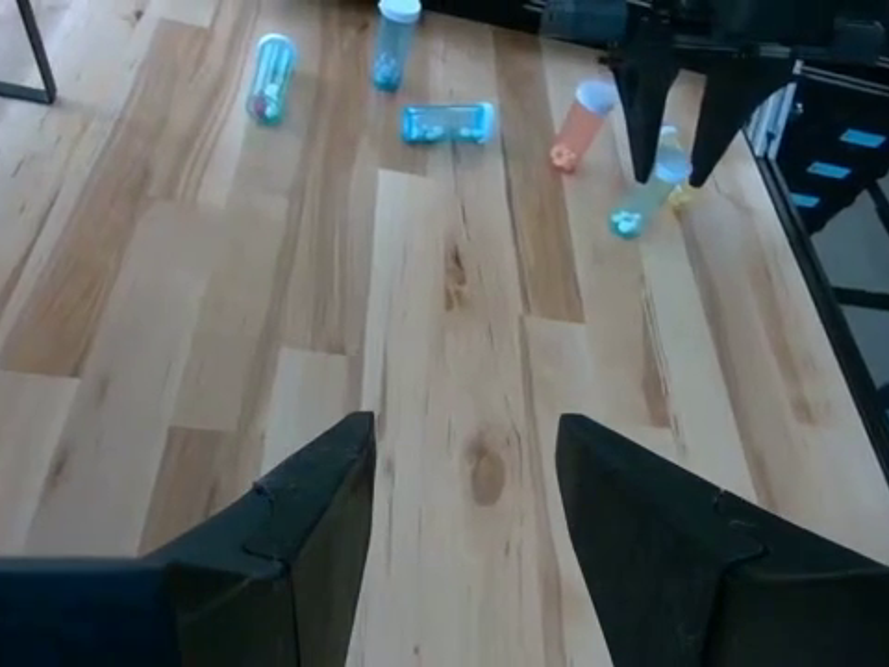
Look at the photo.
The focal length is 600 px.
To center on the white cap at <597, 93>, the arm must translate right.
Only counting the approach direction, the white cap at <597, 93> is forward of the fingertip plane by 321 millimetres.
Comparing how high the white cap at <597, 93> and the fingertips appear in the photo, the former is higher.
